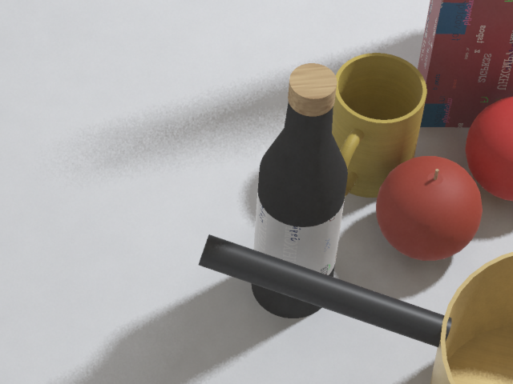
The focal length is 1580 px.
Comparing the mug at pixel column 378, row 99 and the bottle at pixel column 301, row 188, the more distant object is the mug.
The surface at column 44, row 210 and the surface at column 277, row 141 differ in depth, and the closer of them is the surface at column 277, row 141.
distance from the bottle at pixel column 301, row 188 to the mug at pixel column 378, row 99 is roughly 0.22 m
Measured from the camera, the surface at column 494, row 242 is 1.21 m away.
